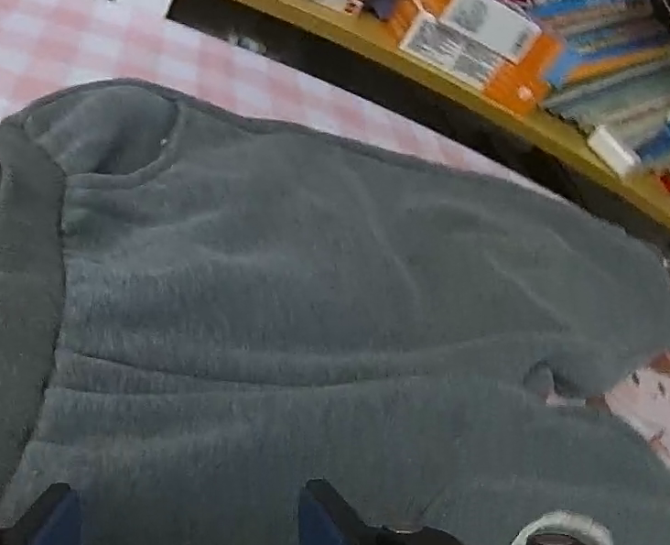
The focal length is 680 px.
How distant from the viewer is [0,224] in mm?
214

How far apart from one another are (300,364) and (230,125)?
0.17 meters

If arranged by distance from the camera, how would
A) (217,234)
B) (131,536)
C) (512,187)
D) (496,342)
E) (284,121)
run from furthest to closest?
(512,187) > (284,121) > (496,342) > (217,234) > (131,536)

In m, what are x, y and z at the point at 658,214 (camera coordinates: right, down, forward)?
(0.355, -0.067, 0.686)

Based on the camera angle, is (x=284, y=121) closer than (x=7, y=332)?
No

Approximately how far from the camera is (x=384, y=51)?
1.749ft

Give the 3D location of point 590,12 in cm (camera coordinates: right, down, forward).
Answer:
(25.3, -24.7, 59.2)

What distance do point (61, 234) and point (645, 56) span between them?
1.983ft

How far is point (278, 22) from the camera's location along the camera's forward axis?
1.795ft

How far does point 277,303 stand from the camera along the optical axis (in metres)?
0.27

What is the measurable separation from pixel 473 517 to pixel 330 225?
0.498 ft

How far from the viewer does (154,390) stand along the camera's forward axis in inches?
8.53

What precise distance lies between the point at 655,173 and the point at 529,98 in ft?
0.91

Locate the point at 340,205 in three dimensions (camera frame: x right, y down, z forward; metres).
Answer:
(0.003, -0.035, 0.357)

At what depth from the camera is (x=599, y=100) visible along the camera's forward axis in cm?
65.9

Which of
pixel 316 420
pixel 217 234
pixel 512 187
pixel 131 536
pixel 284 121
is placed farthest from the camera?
pixel 512 187

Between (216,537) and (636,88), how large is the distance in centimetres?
65.1

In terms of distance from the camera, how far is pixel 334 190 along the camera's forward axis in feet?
1.22

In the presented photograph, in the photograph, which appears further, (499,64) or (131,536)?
(499,64)

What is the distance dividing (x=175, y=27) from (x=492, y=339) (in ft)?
1.02

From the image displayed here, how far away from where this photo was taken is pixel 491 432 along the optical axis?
0.952 ft

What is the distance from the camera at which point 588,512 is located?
30.5cm

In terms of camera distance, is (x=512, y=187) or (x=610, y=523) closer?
(x=610, y=523)
